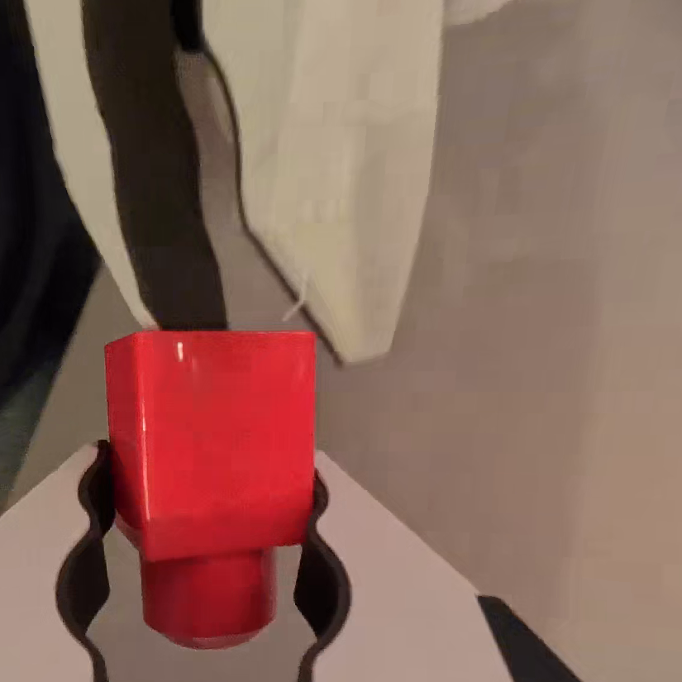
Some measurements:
How far apart, point to point, are point (646, 448) and point (517, 531) in centimeters? Round it. Don't use digits. Answer: Six centimetres
what depth is point (339, 672) at
Report lengths in centimeters. Round it. Don't use digits. Answer: Seven centimetres
point (557, 622) or point (646, 448) nearer to camera Answer: Point (557, 622)
